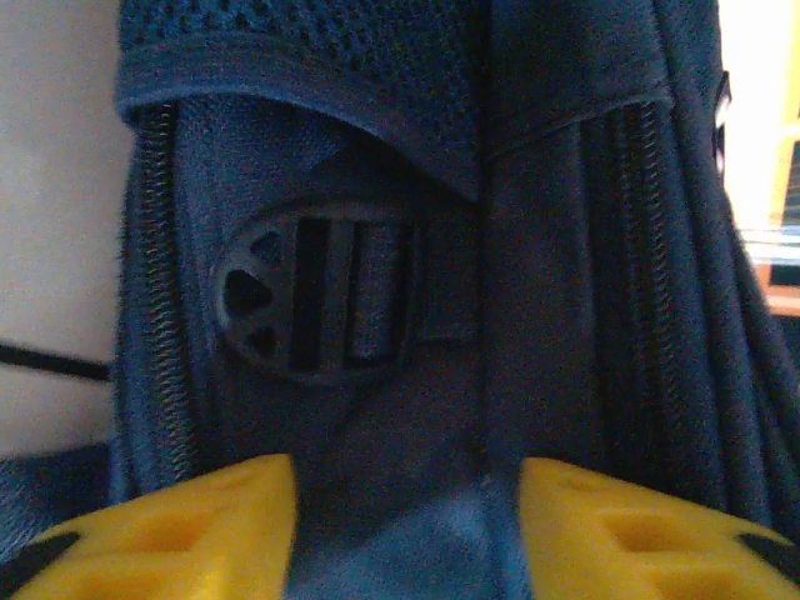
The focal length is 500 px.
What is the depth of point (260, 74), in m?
0.079
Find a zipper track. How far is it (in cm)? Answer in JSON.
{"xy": [170, 396], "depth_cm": 8.7}
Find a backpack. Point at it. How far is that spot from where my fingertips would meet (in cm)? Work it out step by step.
Where the fingertips would meet: at (405, 482), depth ≈ 9.4 cm
Backpack: at (431, 246), depth ≈ 9.5 cm
Ahead = object depth - fingertip depth = 9.5 - 9.4 = 0.1 cm
Right of the fingertips ≈ 0.5 cm
Down from the fingertips ≈ -4.5 cm
Total distance = sqrt(ahead^2 + right^2 + down^2) = sqrt(0.1^2 + 0.5^2 + (-4.5)^2) = 4.5 cm
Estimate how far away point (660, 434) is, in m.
0.078
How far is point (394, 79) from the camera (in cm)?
8.7
